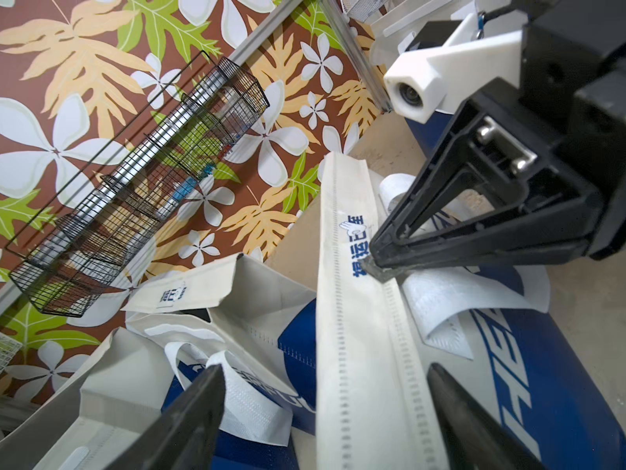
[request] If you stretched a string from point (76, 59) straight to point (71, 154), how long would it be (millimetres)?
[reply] 176
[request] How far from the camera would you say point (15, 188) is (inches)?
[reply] 21.6
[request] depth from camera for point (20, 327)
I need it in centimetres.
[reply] 60.0
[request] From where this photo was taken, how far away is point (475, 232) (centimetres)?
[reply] 9.9
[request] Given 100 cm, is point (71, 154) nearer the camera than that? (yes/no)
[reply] Yes.
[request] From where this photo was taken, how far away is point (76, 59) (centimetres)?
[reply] 54.6
